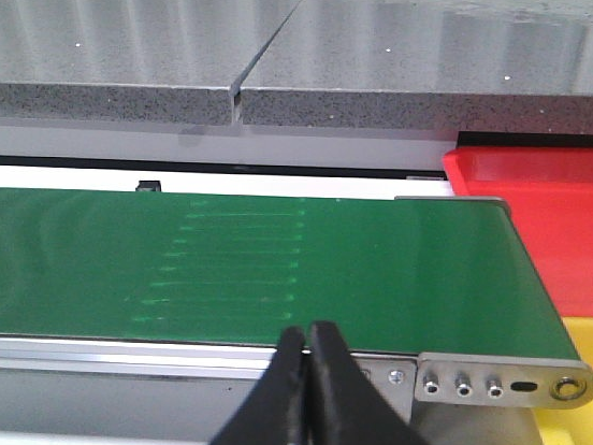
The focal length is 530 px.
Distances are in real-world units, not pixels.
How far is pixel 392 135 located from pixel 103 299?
1.112ft

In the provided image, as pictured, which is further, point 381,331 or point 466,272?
point 466,272

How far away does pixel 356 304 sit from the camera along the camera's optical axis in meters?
0.28

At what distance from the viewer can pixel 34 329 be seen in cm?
26.5

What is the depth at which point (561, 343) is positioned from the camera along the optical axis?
24.7 cm

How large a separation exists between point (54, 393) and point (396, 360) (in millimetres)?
176

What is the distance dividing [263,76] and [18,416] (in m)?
0.38

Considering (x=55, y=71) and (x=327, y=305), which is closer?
(x=327, y=305)

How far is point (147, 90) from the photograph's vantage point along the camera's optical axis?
521 mm

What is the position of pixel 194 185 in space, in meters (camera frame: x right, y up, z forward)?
(-0.104, 0.038, 0.545)

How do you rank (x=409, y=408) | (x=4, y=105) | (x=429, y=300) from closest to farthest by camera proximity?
1. (x=409, y=408)
2. (x=429, y=300)
3. (x=4, y=105)

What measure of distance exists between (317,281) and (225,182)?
28.3 cm

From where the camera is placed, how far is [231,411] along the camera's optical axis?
0.898 feet

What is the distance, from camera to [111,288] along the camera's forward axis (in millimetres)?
290

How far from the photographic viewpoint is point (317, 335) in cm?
10.6

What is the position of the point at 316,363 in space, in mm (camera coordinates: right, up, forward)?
(4, -25, 93)

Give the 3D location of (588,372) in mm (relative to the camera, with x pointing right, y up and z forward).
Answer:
(129, -66, 235)

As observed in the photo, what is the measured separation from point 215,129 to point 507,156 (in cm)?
29.4

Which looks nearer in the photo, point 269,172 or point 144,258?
point 144,258

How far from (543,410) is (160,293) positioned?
202 mm

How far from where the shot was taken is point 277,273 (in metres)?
0.30

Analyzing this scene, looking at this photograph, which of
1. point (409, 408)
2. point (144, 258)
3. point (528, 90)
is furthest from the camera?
point (528, 90)

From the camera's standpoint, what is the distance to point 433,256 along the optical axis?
31.1 centimetres
